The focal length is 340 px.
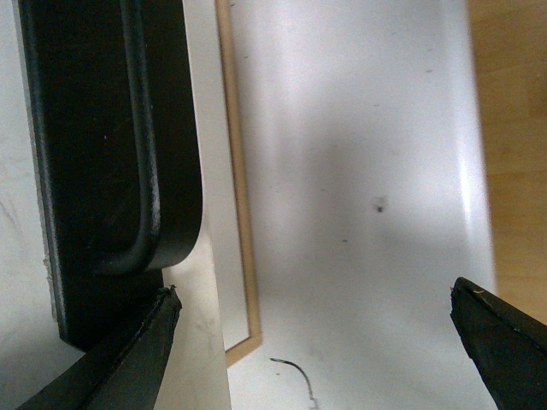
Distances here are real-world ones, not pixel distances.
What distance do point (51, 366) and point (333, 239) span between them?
18.0 centimetres

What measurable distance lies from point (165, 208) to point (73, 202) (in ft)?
0.071

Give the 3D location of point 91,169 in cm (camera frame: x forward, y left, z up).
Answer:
(8.0, 4.3, 1.0)

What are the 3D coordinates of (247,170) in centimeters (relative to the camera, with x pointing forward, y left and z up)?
(27.2, 2.1, 3.1)

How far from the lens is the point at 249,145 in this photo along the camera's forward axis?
0.884ft

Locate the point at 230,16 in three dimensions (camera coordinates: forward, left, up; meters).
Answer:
(0.267, 0.034, 0.153)

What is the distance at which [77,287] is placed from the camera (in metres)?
0.080

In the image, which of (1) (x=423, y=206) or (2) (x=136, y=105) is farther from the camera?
(1) (x=423, y=206)

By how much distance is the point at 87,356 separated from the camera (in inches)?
2.81

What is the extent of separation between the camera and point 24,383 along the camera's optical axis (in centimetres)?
7.7

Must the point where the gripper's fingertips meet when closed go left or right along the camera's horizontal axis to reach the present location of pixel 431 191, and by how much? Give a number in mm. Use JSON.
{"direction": "right", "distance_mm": 82}

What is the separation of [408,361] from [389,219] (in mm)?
89

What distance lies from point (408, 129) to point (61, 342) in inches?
7.58

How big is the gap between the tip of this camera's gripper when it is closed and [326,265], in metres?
0.140

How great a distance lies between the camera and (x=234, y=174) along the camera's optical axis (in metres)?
0.260

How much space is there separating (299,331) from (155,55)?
0.221m

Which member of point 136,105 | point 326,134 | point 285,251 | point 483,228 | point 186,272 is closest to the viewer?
point 136,105

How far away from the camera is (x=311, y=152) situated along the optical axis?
239 mm

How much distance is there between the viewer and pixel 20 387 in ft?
0.253

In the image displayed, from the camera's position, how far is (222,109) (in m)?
0.254

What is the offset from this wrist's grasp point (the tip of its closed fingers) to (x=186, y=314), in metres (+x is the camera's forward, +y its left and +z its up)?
(0.005, 0.036, -0.011)

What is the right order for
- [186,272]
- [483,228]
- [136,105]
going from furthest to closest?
[483,228], [186,272], [136,105]

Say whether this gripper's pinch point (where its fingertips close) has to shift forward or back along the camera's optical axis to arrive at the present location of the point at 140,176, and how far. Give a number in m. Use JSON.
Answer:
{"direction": "back", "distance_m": 0.022}

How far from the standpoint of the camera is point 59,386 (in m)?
0.064

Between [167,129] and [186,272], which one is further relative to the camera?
[186,272]

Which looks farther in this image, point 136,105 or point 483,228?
point 483,228

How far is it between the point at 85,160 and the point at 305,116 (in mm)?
181
